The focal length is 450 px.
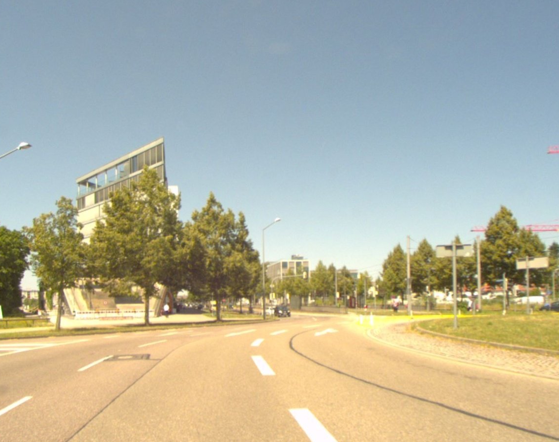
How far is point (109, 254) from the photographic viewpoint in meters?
32.5

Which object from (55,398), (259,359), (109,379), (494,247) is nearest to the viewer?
(55,398)

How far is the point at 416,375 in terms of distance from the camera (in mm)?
9396

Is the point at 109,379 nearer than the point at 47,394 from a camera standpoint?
No

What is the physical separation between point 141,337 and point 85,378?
1316 cm

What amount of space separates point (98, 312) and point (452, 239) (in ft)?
191

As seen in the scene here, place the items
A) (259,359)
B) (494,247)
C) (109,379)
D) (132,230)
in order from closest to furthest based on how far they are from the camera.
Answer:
1. (109,379)
2. (259,359)
3. (132,230)
4. (494,247)

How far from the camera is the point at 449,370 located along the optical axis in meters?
10.0

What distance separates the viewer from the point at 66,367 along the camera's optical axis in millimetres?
11003

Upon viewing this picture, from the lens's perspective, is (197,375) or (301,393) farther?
(197,375)

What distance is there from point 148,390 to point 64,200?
24.2m

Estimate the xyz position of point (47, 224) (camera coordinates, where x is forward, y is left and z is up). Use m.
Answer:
(26.91, 14.77, -0.09)

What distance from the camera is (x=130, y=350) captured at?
14.6 meters

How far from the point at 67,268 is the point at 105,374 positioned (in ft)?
69.8

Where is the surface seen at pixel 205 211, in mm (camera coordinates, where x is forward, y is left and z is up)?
(44360, 7619, 903)

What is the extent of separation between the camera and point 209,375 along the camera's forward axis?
945 centimetres

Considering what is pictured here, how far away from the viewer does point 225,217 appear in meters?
42.0

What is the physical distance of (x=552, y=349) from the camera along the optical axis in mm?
11641

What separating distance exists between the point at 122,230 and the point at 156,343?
1743 centimetres

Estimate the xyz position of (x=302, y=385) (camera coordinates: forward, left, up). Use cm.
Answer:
(827, -40, -311)

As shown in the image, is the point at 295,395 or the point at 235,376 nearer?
the point at 295,395

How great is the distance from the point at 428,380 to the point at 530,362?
3.27 m

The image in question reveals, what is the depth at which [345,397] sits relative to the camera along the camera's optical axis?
24.1 ft
